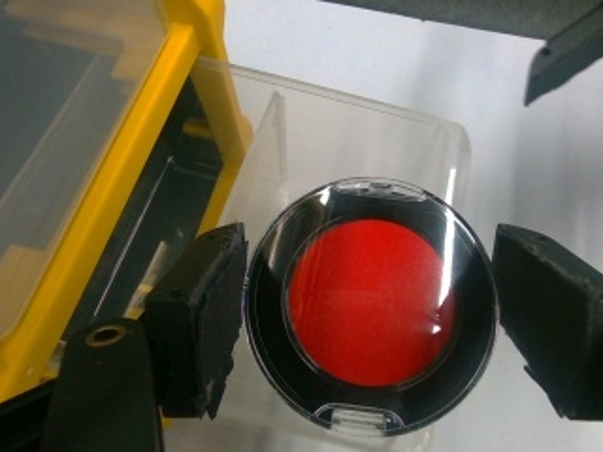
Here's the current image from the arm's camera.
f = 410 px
[request] Using depth, how far is the spot at pixel (x=17, y=78) from the spot at pixel (x=500, y=100) in cm? Leave out the unit.
[reply] 28.0
[request] Compute the depth difference, the spot at pixel (x=500, y=100) minus the spot at pixel (x=458, y=161). Answer in cm. Leave out the unit.
[reply] 12.5
[request] Find the distance between the spot at pixel (x=200, y=306) and the camera. Answer in cm. Leave out the unit.
[reply] 7.0
[request] Of the two, the spot at pixel (x=110, y=49) and the spot at pixel (x=17, y=78), which is closest to the camera?
[reply] spot at pixel (x=17, y=78)
[request] Can you tell how far the spot at pixel (x=311, y=151) is from the camera in cm? Leave out the unit.
[reply] 19.4
[request] Say the depth of the spot at pixel (x=287, y=257). Answer in cm. Leave out the unit.
[reply] 8.9
[request] Let me check the distance from the spot at pixel (x=311, y=151) to the spot at pixel (x=200, y=306). Answer in cm. Leave out the unit.
[reply] 13.5
